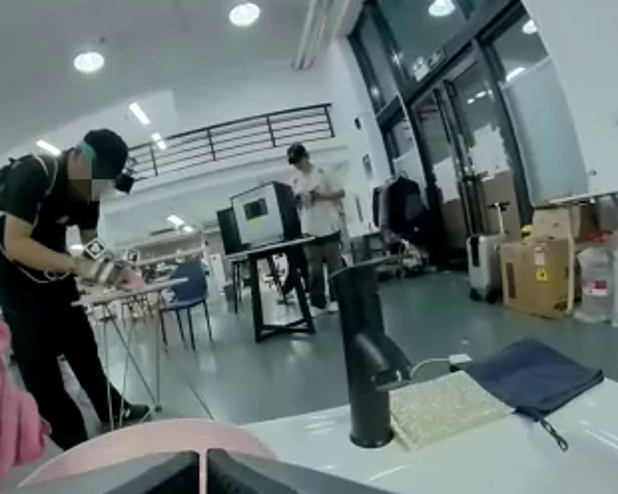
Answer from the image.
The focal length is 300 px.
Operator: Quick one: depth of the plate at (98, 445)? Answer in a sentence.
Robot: It's about 23cm away.
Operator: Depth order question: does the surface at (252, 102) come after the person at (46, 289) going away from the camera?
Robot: Yes.
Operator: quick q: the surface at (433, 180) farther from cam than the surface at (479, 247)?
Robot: Yes.
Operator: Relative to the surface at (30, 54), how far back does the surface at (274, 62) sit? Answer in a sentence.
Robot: The surface at (274, 62) is farther by 283cm.
